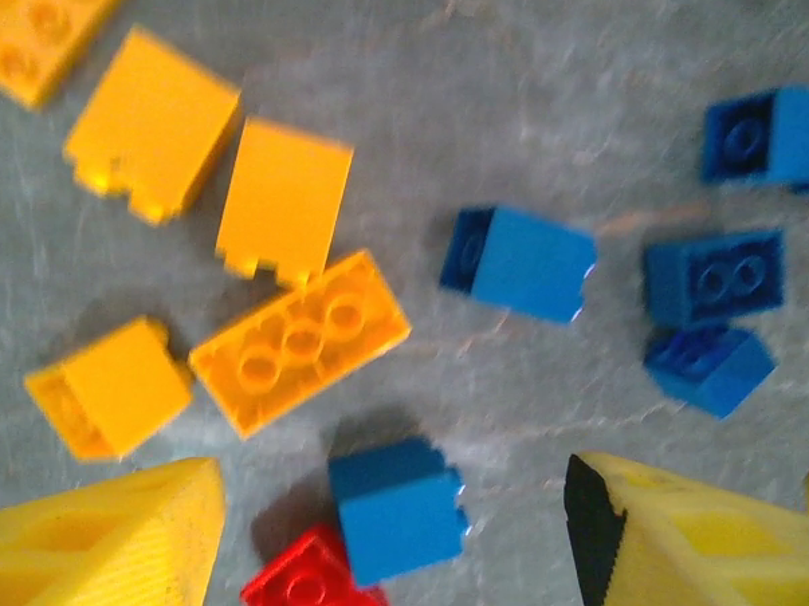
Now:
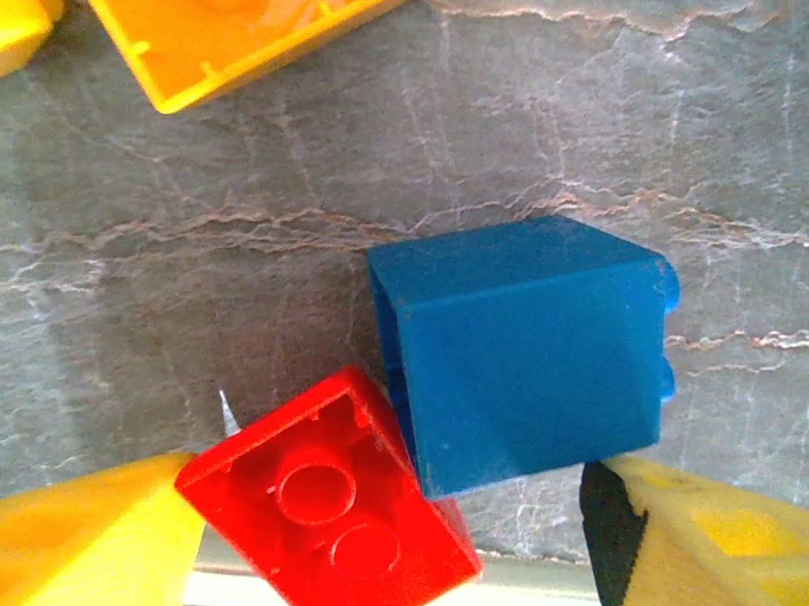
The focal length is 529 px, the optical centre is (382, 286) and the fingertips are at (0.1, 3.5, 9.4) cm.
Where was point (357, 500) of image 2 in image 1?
[326, 594]
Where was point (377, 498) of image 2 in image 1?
[338, 592]
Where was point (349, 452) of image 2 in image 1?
[320, 571]
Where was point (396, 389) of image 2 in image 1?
[341, 535]
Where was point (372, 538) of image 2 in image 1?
out of view
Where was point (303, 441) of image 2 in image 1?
[297, 568]
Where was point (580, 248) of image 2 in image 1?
[419, 465]
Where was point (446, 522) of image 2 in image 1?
[376, 600]
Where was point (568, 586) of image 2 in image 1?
out of view
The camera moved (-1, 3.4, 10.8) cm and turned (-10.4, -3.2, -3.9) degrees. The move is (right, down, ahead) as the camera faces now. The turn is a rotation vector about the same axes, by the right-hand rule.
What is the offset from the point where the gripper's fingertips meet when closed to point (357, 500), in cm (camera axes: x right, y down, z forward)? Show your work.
In image 1: (326, 594)
Lens distortion: small, but the parallax is too slight for a reliable depth
Depth by eye ≈ 9.0 cm
Right of the camera = (x - centre x) * depth / focal length = (357 - 382) * 9.0 / 529 = -0.4 cm
Down from the camera = (y - centre y) * depth / focal length = (500 - 286) * 9.0 / 529 = 3.6 cm
Offset = (right, down, depth) - fingertips = (-0.4, 3.6, 9.0) - (0.1, 3.5, 9.4) = (-0.5, 0.1, -0.4) cm
Would closing now pinch that exact spot? yes
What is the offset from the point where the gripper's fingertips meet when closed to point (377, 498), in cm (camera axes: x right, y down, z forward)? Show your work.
In image 1: (338, 592)
Lens distortion: small, but the parallax is too slight for a reliable depth
Depth by eye ≈ 9.0 cm
Right of the camera = (x - centre x) * depth / focal length = (377 - 382) * 9.0 / 529 = -0.1 cm
Down from the camera = (y - centre y) * depth / focal length = (498 - 286) * 9.0 / 529 = 3.6 cm
Offset = (right, down, depth) - fingertips = (-0.1, 3.6, 9.0) - (0.1, 3.5, 9.4) = (-0.2, 0.1, -0.4) cm
Would closing now pinch that exact spot? yes
